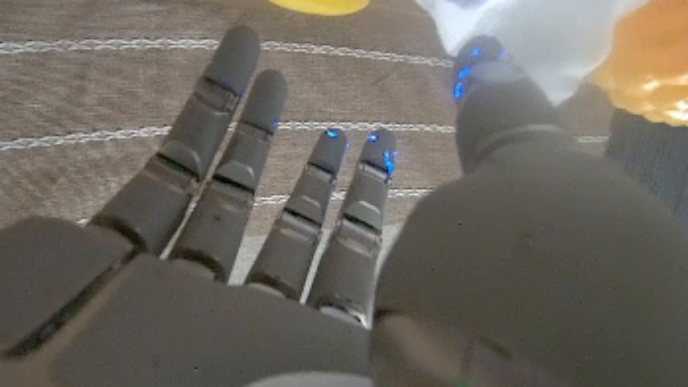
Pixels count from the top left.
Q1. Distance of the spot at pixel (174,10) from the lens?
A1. 55.2 centimetres.

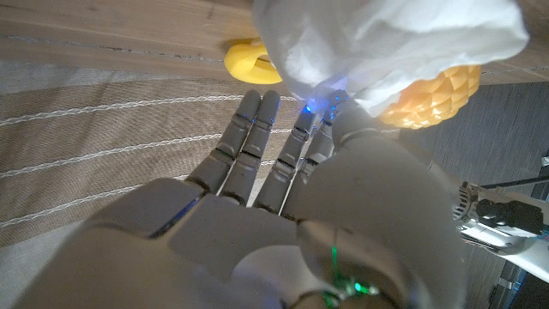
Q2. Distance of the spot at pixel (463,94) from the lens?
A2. 15.4 centimetres.

